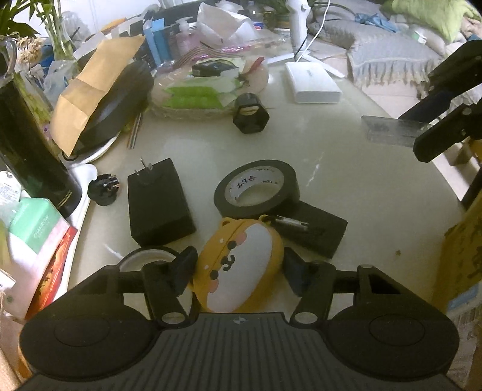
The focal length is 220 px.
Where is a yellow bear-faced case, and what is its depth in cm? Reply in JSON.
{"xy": [241, 264], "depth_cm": 12.0}
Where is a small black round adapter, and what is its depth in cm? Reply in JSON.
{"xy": [104, 189], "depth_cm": 22.7}
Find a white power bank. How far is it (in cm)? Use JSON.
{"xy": [313, 83], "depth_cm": 31.8}
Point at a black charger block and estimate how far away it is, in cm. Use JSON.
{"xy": [158, 201], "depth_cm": 19.2}
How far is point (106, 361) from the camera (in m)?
0.038
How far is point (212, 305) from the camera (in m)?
0.115
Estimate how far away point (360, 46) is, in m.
0.908
